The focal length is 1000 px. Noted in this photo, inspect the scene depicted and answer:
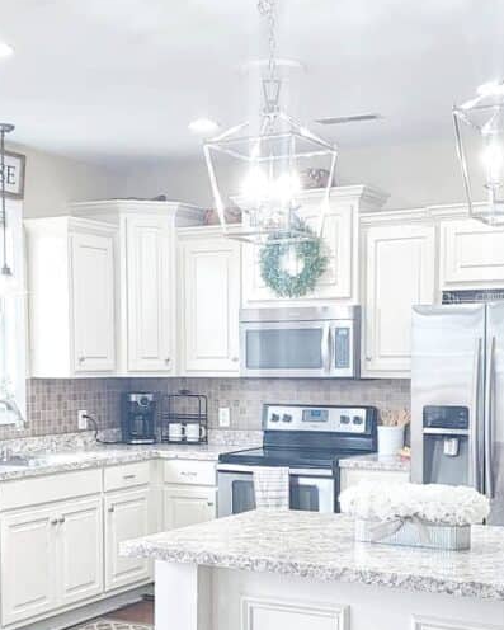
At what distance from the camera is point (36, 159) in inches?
238

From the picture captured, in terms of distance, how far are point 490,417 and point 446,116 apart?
162 cm

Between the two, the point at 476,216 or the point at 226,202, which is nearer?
the point at 476,216

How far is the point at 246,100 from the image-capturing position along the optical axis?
16.1ft

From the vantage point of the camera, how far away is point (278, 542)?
114 inches

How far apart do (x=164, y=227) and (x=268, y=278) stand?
2.65 ft

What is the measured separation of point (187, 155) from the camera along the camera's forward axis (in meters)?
6.33

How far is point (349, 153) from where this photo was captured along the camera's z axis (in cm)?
615

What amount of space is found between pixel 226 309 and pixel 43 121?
157 cm

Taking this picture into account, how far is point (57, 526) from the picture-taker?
16.8 feet

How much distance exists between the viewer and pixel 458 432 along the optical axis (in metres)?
4.86

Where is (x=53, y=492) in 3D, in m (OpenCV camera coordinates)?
(-1.02, 0.92, 5.09)

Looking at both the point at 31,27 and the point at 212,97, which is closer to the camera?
the point at 31,27

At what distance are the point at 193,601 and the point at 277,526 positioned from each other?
44 cm

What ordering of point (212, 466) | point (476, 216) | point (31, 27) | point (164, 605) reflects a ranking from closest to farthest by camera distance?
point (476, 216) → point (164, 605) → point (31, 27) → point (212, 466)

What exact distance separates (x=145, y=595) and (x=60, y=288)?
190 cm

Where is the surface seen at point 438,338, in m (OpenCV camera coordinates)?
(0.92, 0.12, 4.93)

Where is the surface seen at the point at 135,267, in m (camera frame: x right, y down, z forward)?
(-0.71, -0.29, 6.11)

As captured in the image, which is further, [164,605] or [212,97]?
[212,97]

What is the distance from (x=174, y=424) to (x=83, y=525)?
1306 millimetres

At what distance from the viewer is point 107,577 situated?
547cm

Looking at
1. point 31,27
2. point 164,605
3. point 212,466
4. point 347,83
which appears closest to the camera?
point 164,605

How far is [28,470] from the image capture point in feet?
16.2
